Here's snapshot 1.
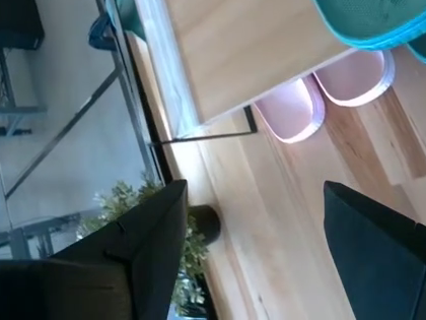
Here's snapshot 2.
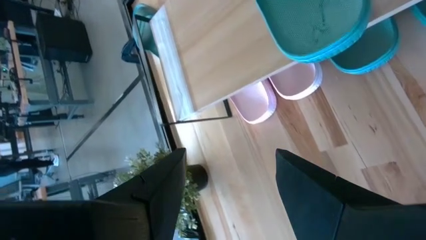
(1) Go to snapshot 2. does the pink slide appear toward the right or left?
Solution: right
